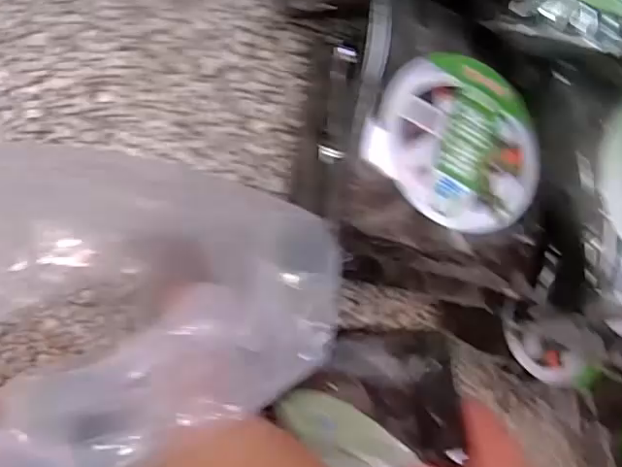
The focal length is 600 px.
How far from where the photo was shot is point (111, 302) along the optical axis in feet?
1.711

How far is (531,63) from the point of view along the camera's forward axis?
1.563 ft

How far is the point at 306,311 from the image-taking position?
1.177 ft

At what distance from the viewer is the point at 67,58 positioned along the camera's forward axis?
1.550ft

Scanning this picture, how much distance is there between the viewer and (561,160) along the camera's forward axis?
449mm

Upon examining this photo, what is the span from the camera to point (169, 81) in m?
0.500

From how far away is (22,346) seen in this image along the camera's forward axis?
0.505 meters
